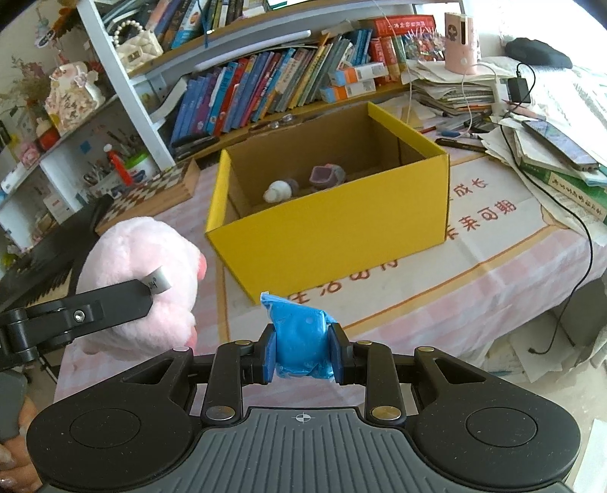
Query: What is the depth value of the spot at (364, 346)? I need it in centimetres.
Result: 9.3 centimetres.
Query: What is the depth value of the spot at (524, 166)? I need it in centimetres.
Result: 31.5 centimetres.
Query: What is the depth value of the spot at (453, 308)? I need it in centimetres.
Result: 24.4 centimetres.
